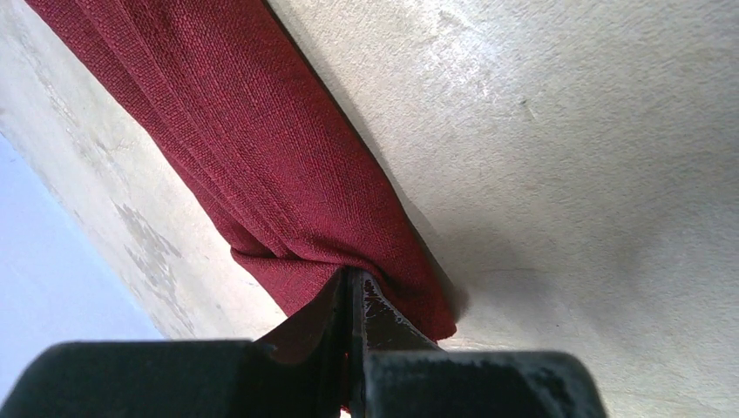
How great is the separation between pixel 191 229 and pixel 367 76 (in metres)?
0.210

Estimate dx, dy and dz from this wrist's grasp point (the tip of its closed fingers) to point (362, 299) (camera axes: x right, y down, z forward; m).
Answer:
(0.004, 0.000, -0.039)

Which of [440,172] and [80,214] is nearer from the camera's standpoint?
[440,172]

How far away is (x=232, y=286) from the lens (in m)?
0.278

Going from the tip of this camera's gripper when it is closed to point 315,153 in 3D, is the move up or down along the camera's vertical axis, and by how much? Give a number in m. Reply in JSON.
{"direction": "up", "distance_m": 0.045}

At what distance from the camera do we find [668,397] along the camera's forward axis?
0.108 metres

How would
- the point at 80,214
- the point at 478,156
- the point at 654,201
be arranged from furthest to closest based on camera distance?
the point at 80,214 → the point at 478,156 → the point at 654,201

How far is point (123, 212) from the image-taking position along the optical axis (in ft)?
1.192

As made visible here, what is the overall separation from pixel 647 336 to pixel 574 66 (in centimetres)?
7.7

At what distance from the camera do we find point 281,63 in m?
0.123

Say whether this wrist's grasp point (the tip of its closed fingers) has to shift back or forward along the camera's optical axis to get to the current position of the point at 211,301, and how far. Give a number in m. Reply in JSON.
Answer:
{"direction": "forward", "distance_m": 0.178}

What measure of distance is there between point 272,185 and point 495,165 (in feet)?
0.270

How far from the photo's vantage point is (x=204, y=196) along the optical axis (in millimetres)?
175

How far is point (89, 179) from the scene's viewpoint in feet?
1.238

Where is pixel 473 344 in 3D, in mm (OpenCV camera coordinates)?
(39, 52, 147)

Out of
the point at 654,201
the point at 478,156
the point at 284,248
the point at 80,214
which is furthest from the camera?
the point at 80,214

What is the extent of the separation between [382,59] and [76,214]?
0.574 m

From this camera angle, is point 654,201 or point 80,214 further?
point 80,214

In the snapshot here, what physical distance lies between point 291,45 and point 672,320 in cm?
13.8

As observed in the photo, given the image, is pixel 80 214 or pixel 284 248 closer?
pixel 284 248

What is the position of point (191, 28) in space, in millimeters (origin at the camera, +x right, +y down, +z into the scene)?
(-62, -62, 125)

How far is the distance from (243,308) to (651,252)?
0.265 metres

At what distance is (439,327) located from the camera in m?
0.145

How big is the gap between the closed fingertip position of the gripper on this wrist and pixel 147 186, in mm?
218

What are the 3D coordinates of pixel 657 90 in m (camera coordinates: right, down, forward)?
(0.058, -0.025, 0.076)

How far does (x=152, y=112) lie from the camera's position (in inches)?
6.31

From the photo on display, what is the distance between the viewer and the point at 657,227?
0.088 metres
